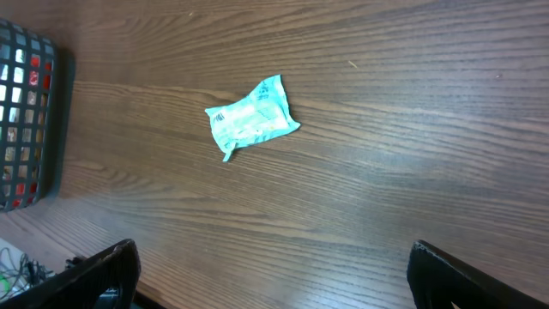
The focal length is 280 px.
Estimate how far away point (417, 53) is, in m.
0.310
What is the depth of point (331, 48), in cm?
35.3
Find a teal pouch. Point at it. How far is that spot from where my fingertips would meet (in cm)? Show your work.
Where the fingertips would meet: pixel (271, 255), depth ≈ 9.5 cm
Teal pouch: pixel (254, 120), depth ≈ 35.7 cm
Ahead = object depth - fingertip depth = 35.7 - 9.5 = 26.2 cm
Right of the fingertips ≈ -2.2 cm
Down from the fingertips ≈ -7.6 cm
Total distance = sqrt(ahead^2 + right^2 + down^2) = sqrt(26.2^2 + (-2.2)^2 + (-7.6)^2) = 27.4 cm
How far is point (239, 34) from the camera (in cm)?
41.3
